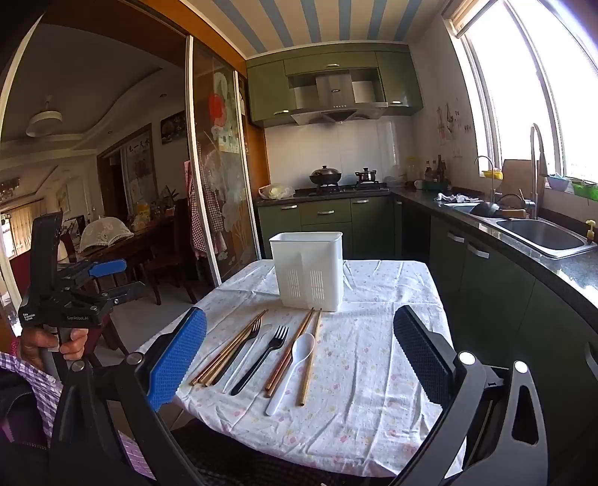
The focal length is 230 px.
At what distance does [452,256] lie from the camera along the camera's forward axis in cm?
83.9

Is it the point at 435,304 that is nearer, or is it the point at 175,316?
the point at 435,304

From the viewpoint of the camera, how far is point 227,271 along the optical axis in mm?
1603

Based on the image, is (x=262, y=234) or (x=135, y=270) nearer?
(x=262, y=234)

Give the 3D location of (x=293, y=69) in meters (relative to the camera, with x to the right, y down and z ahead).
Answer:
(-0.029, -1.784, 1.819)

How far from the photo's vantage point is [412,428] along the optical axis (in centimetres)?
18.5

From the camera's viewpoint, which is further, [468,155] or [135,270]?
[135,270]

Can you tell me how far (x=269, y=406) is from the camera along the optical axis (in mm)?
257

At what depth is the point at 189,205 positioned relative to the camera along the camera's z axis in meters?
1.62

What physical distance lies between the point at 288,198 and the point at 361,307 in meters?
1.76

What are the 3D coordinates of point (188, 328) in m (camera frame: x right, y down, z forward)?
(-0.050, 0.038, 0.094)

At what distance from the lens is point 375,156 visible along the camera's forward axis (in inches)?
91.92

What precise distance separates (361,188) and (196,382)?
2120 mm

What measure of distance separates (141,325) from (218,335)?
1841 mm

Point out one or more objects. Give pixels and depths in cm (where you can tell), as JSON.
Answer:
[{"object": "wok", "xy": [325, 176], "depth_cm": 213.2}, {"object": "small cloth-covered table", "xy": [374, 374], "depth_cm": 29.1}, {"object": "sink", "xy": [542, 236]}, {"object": "white slotted utensil holder", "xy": [307, 275], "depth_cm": 46.2}, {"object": "glass sliding door", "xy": [221, 187]}, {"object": "white spoon", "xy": [292, 368], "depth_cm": 32.9}]

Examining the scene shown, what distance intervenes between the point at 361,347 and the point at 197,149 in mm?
1401

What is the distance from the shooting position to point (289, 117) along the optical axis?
82.05 inches

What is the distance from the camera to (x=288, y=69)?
1.83 m
